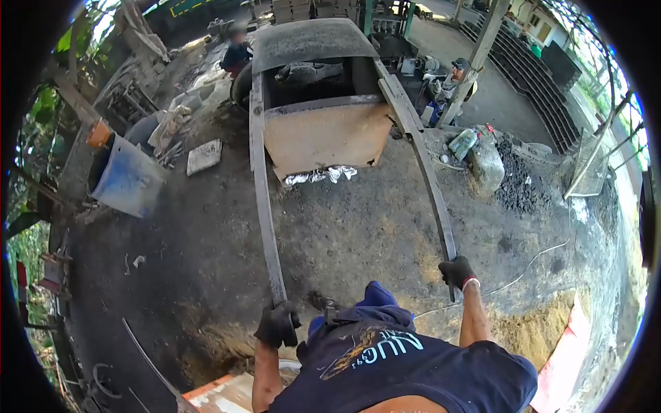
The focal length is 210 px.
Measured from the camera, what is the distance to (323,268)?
140.3cm

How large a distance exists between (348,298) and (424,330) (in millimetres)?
643

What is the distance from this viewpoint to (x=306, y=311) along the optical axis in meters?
1.319

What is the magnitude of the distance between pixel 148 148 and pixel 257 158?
3.002 m

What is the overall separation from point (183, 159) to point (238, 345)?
179.1 cm

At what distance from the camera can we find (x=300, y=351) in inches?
20.67

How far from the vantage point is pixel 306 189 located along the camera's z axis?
1524 millimetres

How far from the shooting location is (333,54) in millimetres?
757

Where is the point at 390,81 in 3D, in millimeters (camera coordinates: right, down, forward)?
(247, -574, 721)

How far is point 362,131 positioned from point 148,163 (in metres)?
1.836

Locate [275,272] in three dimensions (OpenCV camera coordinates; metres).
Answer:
(-0.148, 0.141, 0.538)

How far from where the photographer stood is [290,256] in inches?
55.41

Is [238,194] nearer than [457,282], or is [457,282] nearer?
[457,282]

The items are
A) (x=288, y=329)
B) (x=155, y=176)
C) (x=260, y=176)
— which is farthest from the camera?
(x=155, y=176)

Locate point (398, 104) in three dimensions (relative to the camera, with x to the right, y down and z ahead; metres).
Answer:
(0.252, -0.430, 0.683)

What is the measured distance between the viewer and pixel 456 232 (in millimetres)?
1465

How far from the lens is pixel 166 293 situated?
1.345 metres

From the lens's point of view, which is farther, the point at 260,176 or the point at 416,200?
the point at 416,200

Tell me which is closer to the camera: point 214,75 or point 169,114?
point 169,114

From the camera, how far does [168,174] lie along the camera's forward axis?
1607 millimetres

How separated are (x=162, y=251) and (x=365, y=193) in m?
1.794

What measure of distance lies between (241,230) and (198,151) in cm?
95.3

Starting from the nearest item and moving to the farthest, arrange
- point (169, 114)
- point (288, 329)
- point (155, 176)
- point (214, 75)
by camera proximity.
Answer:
point (288, 329) < point (155, 176) < point (169, 114) < point (214, 75)
